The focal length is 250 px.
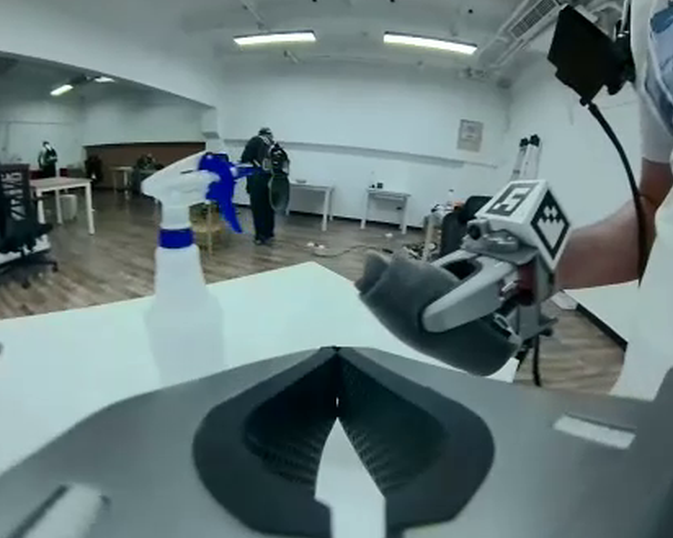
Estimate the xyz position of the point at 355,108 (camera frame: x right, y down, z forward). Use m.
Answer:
(0.332, -2.741, 3.675)

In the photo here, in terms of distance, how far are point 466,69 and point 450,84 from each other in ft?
1.23

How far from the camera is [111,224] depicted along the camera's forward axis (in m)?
2.90

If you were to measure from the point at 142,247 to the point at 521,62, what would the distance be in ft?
19.06

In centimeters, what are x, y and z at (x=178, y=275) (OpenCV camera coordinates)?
(-15.1, 1.0, 21.6)

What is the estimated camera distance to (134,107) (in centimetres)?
397.8

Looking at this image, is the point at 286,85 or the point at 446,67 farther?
the point at 286,85

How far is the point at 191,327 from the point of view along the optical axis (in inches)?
8.96

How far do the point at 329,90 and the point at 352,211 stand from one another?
2.24 meters

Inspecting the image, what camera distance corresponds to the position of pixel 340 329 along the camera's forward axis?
0.49 m

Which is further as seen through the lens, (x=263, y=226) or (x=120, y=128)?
(x=120, y=128)

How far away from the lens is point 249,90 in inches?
147.75

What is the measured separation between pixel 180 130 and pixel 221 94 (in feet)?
3.94

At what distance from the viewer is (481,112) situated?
335.1 centimetres

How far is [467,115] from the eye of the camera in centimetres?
342.0

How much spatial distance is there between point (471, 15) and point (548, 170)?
7.353 feet

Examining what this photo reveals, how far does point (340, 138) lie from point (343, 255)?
2.34 m

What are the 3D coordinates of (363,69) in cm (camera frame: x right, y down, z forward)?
(47.5, -337.8, 336.2)

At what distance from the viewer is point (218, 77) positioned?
3.62 meters

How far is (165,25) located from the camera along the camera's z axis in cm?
213.1

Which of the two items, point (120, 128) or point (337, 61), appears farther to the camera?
point (120, 128)

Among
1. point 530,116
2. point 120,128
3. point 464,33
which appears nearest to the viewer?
point 464,33

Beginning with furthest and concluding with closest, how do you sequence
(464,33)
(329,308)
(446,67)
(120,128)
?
(120,128)
(446,67)
(464,33)
(329,308)
